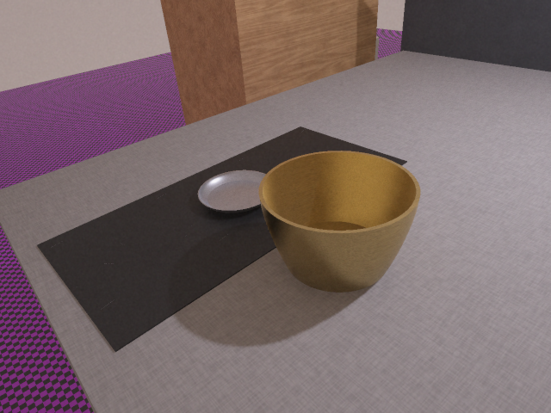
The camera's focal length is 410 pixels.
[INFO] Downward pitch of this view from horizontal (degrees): 33°
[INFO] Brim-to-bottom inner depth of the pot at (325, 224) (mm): 105 mm
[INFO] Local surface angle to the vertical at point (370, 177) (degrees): 10°
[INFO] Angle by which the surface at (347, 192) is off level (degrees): 75°
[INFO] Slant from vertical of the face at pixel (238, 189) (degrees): 90°
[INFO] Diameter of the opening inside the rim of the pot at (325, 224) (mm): 187 mm
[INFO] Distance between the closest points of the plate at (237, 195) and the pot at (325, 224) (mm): 80 mm
